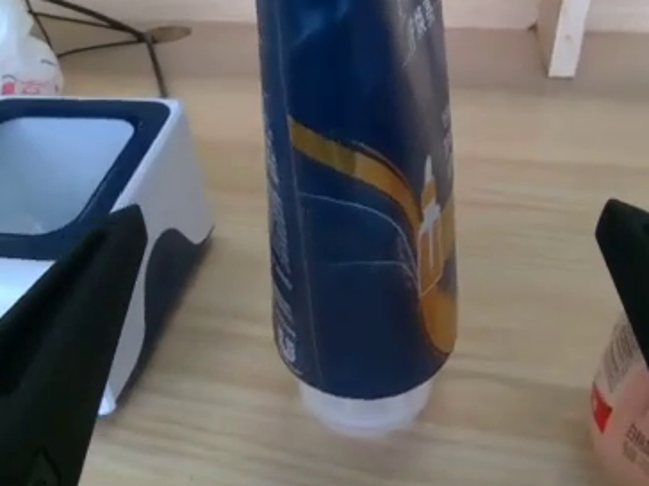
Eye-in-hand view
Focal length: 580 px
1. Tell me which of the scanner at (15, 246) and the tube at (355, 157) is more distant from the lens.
the scanner
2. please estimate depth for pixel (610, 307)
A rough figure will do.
about 0.22 meters
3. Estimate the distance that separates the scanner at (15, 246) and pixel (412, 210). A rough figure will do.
about 0.13 meters
